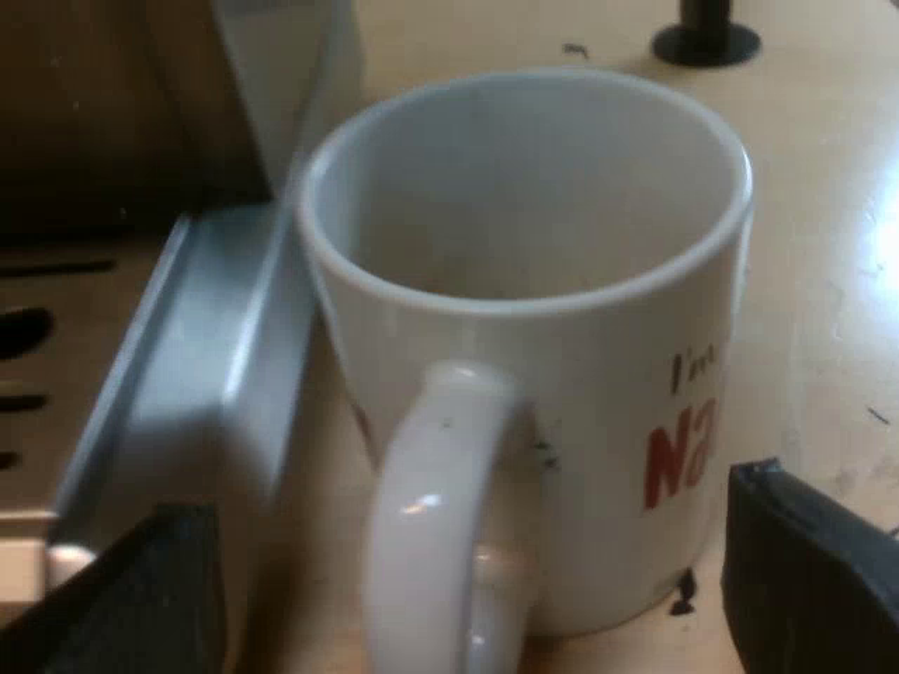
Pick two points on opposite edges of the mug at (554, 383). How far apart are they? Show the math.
Physical size ≈ 12.4 cm
Edges: (505, 74), (594, 630)
Size in the image = sqrt((594 - 505)^2 + (630 - 74)^2) = 563 px
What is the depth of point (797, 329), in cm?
26.4
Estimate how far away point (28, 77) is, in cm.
22.5
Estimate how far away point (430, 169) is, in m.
0.19
